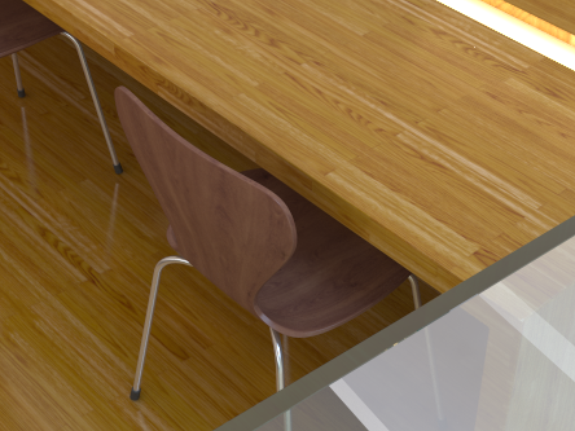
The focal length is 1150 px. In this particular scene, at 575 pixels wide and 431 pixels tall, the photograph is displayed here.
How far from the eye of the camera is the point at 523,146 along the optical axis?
1.71 metres

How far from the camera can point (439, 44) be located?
1932mm

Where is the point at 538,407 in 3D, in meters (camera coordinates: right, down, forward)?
(0.32, 0.25, 1.49)

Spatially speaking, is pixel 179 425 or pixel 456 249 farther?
pixel 179 425

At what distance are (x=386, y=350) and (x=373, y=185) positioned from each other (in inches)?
19.7

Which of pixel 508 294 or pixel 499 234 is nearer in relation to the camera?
pixel 508 294

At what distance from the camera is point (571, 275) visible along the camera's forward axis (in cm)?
135

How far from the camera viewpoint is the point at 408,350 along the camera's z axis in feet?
3.93

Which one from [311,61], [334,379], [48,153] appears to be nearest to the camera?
[334,379]

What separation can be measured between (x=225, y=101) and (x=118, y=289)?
26.9 inches

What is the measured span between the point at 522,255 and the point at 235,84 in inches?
27.7

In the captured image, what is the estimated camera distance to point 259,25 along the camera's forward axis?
6.48 feet

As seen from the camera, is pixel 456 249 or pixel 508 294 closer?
pixel 508 294

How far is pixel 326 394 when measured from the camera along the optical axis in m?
1.14

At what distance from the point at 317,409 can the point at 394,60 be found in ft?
2.90

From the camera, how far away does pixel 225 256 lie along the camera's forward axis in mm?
1673

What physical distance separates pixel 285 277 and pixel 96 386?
1.69 feet

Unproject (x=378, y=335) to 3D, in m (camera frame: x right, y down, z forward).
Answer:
(0.09, 0.12, 1.18)

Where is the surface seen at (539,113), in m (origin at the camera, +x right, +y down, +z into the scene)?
(0.40, -0.16, 1.78)

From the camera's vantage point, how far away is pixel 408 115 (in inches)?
69.7

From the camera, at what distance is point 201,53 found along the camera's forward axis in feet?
6.24

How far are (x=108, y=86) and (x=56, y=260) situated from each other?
0.65 meters

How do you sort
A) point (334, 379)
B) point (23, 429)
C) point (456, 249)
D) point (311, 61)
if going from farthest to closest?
point (23, 429) → point (311, 61) → point (456, 249) → point (334, 379)
